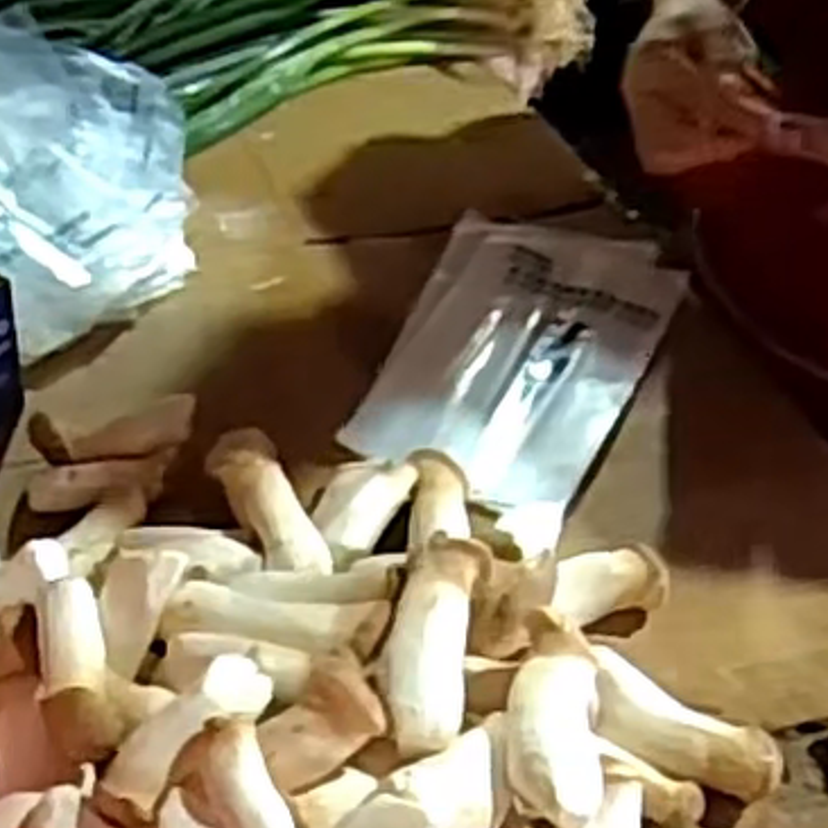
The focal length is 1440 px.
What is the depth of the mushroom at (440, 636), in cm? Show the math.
Opposite edges: (445, 537), (410, 760)
Real size ~ 10.8 cm
Apparent size = sqrt((445 - 410)**2 + (760 - 537)**2) = 226 px
Depth = focal length * real size / apparent size = 1440 * 10.8 / 226 = 68.8 cm
